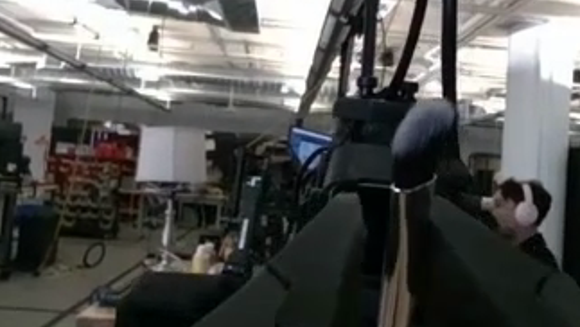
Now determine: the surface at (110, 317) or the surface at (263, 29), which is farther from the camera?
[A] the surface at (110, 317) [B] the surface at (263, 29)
B
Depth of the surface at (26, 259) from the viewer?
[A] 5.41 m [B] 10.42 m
A
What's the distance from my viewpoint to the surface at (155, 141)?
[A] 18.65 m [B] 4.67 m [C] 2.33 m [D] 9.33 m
C
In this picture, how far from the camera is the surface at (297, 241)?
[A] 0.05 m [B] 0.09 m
B
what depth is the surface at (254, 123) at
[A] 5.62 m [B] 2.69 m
A
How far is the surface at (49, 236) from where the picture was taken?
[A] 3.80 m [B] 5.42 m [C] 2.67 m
B
